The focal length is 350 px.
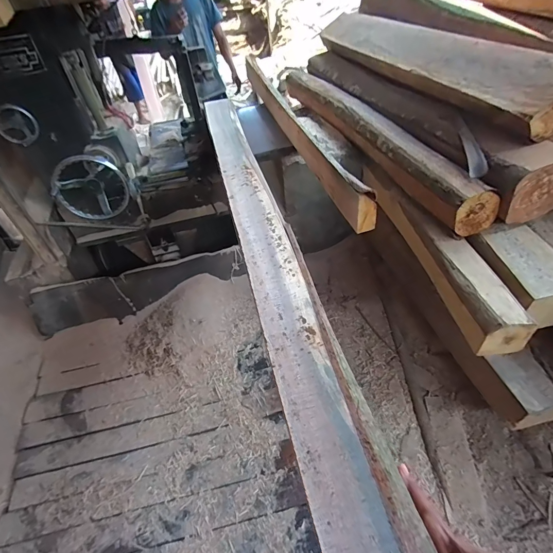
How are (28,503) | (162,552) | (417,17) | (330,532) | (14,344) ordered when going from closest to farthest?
(330,532) → (162,552) → (28,503) → (14,344) → (417,17)

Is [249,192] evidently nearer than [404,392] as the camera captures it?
Yes

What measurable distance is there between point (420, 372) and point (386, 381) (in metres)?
0.162

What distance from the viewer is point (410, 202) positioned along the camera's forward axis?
148.2 cm

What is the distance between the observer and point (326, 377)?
1.894 feet

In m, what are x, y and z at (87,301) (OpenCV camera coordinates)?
(-1.039, 0.138, 1.912)

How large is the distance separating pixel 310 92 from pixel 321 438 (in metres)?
2.229

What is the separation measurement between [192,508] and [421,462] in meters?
0.895

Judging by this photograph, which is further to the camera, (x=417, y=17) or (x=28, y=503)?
(x=417, y=17)

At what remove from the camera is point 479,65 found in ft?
4.609

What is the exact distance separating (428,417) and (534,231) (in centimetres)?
84.3

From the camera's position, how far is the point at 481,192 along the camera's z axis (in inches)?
45.17

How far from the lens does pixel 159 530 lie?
4.160 ft

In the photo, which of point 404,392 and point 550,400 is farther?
point 404,392

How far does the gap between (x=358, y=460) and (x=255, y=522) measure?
1017 mm

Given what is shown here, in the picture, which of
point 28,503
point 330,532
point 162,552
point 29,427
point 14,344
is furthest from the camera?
point 14,344

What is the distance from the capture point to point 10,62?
4.344 feet

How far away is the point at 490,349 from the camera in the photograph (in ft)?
3.487

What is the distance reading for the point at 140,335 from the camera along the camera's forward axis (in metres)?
1.900

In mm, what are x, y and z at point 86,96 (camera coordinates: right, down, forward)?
(-812, -768, 1481)

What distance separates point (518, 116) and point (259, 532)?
66.73 inches

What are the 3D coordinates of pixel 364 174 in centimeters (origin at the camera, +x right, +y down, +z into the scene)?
(46.6, -54.0, 184.2)

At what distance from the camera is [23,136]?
1.451 meters
